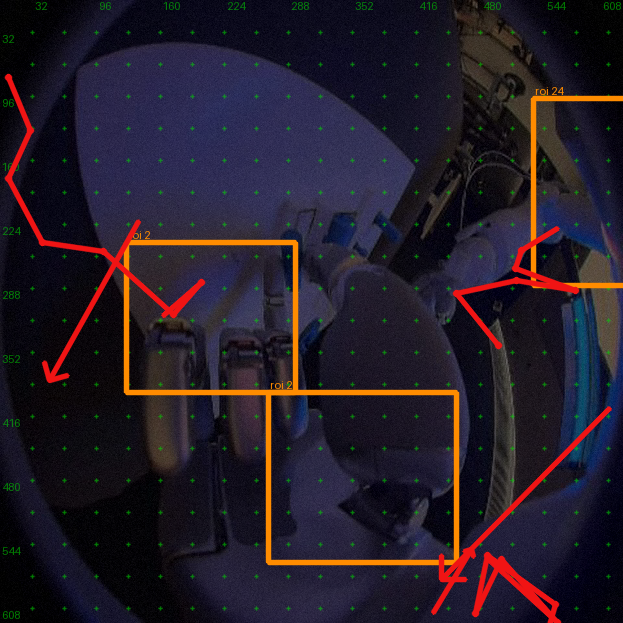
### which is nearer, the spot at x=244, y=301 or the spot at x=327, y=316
The spot at x=244, y=301 is the nearer one.

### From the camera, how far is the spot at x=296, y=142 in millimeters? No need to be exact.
Estimated at 90 mm.

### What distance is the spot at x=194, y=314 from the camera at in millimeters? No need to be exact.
114 mm, roughly.

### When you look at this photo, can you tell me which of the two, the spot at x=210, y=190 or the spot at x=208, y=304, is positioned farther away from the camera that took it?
The spot at x=208, y=304 sits farther back.

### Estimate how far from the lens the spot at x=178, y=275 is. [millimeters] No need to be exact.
Close to 88 mm.

